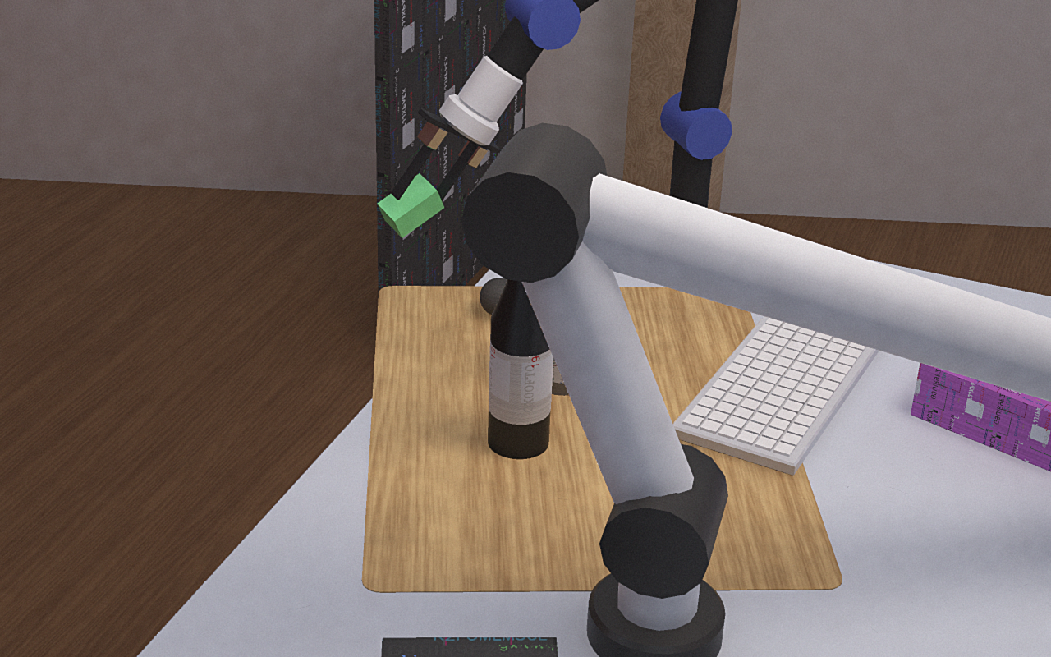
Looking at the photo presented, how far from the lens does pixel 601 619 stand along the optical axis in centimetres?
129.1

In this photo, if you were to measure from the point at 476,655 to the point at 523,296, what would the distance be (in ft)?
1.175

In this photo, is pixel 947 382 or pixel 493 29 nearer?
pixel 947 382

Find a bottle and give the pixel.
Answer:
(518,378)

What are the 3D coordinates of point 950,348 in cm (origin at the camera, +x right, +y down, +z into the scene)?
(33.2, 1.6, 125.5)

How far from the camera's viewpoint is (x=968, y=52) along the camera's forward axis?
12.962 ft

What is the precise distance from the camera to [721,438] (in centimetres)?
155.8

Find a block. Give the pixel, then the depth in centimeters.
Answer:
(411,206), 173.1 centimeters

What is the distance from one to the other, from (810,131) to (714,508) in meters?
2.952

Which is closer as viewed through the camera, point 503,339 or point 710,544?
point 710,544

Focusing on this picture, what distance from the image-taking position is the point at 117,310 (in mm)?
3643

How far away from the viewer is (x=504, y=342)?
4.858ft

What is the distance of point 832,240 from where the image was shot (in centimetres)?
407.5

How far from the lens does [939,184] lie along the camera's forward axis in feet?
13.553

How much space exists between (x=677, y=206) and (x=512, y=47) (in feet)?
1.842

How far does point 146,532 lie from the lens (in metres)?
2.945

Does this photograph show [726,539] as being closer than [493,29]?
Yes

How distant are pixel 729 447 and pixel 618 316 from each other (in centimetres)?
41.4

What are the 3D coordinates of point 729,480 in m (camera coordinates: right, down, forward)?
(0.194, 0.144, 1.522)
